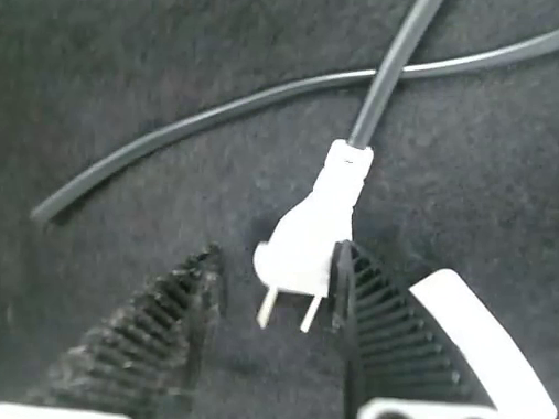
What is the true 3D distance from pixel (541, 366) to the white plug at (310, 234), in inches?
3.3
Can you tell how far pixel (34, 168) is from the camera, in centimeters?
12.9
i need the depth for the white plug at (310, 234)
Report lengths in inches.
5.2
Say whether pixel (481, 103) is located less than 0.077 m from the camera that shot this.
No.
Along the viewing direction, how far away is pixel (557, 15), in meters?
0.112
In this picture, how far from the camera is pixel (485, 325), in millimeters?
142
